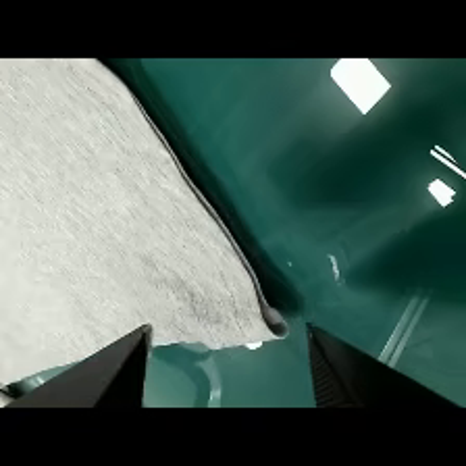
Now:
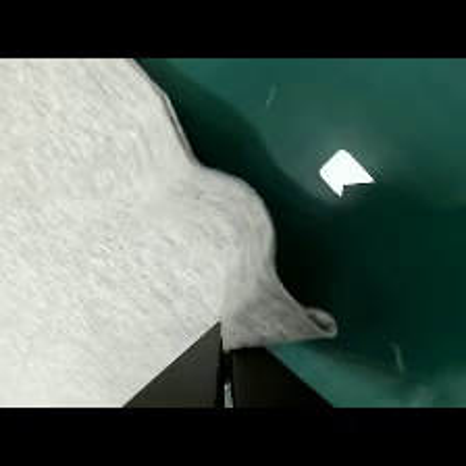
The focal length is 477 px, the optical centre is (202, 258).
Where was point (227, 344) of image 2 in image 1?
moved
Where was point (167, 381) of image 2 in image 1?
on the gripper
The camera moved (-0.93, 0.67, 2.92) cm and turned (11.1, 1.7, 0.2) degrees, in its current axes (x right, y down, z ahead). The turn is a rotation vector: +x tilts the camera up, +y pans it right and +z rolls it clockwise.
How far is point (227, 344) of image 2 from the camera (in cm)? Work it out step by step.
Match in image 1: it moved, so can't triangulate
Estimated depth ~ 17.1 cm
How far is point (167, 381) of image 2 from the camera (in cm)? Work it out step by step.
Match in image 1: it moves with the camera, so can't triangulate
Estimated depth ~ 14.0 cm
